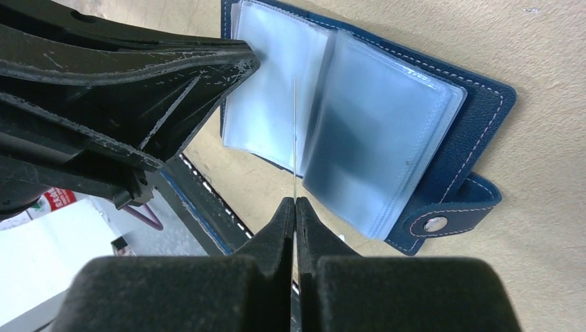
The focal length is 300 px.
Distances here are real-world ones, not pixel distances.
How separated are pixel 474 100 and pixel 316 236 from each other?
79mm

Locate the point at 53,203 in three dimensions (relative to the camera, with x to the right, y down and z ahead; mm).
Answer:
(-572, 74, 691)

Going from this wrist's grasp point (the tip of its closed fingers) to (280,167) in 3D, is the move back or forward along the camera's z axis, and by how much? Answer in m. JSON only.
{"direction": "forward", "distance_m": 0.073}

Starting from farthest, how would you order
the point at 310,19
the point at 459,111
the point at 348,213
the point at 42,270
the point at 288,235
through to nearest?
the point at 42,270, the point at 348,213, the point at 310,19, the point at 459,111, the point at 288,235

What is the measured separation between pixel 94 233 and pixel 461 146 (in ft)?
9.584

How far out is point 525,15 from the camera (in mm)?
101

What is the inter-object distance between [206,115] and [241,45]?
4.3 cm

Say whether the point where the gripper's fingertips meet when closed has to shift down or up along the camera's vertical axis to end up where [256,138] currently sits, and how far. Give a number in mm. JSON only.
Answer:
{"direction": "up", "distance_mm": 37}

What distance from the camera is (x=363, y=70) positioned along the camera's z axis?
13.4 cm

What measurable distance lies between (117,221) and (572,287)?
2.591 ft

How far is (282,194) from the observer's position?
23.9cm

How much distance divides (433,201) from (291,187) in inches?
4.39

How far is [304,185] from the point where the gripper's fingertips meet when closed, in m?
0.049

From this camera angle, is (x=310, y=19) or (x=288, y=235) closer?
(x=288, y=235)

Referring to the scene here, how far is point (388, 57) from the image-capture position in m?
0.125

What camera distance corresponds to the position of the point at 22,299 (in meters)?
1.984

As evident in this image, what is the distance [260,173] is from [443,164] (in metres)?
0.152

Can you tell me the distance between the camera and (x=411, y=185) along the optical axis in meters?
0.138

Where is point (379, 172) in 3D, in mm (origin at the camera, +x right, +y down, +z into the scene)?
(40, 1, 147)

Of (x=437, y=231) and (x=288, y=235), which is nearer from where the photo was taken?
(x=288, y=235)

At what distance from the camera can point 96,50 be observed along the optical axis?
0.118m

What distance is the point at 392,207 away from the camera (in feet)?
0.497

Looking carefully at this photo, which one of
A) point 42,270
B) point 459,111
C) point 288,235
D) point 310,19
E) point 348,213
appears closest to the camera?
point 288,235

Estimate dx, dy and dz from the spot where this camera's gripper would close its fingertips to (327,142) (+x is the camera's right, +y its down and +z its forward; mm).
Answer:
(18, -31, 17)

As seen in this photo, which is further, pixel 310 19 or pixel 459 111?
pixel 310 19

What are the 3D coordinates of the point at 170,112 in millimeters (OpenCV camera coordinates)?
(-65, -30, 151)

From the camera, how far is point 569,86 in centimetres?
10.2
